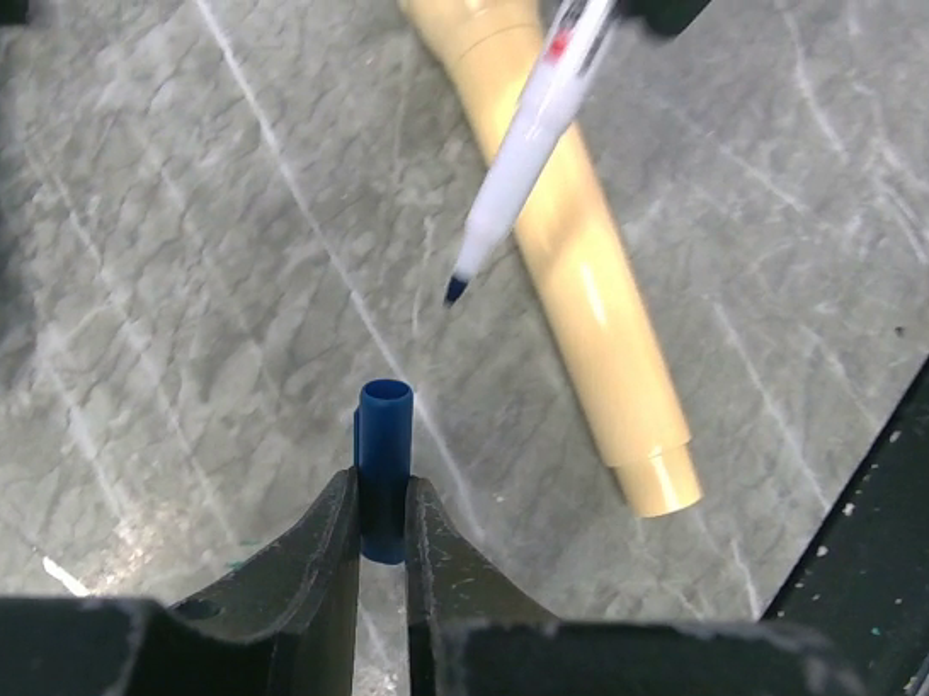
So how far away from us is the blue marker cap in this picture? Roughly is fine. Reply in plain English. The blue marker cap sits 5 inches from the camera.
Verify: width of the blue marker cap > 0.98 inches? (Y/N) N
